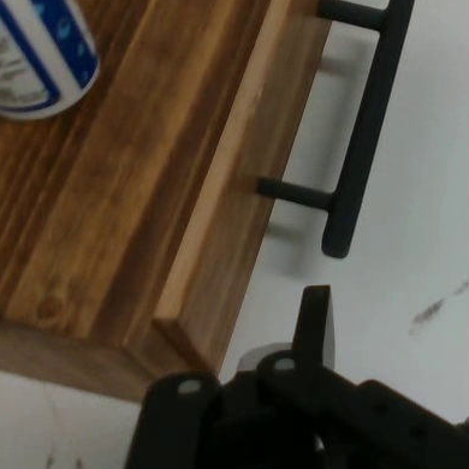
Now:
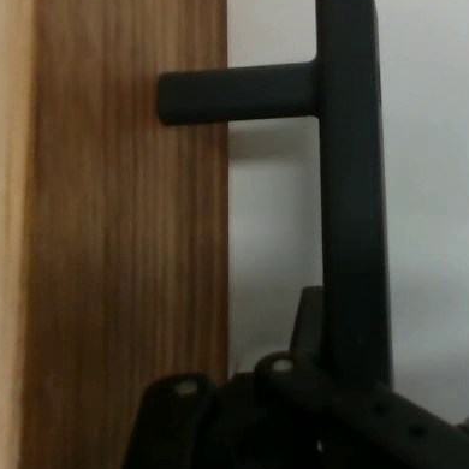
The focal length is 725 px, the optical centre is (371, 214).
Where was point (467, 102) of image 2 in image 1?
out of view
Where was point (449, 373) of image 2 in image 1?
[439, 193]
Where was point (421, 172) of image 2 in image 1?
[450, 107]
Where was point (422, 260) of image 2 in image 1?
[440, 143]
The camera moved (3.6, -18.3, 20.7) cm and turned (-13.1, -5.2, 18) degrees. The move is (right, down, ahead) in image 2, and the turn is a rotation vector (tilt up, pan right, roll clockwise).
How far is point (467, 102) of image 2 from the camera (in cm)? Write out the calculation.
Match in image 1: out of view, so can't triangulate
Estimated depth ≈ 24.6 cm
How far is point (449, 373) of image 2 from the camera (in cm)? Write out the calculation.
Match in image 1: (439, 193)
Lens distortion: small
Without the rotation = (439, 193) rotated by (13.1, 5.2, -18) degrees = (472, -8)
Parallax in y = -8 - 373 = -381 px
Pixels from centre = -8 - 214 = -222 px
Depth = (focal length * move down - pixels from centre * move ahead) / parallax = (725 * (-18.3) - (-222) * 20.7) / (-381) = (-13267.5 - (-4595.4)) / (-381) = -8672.1 / (-381) = 22.8 cm
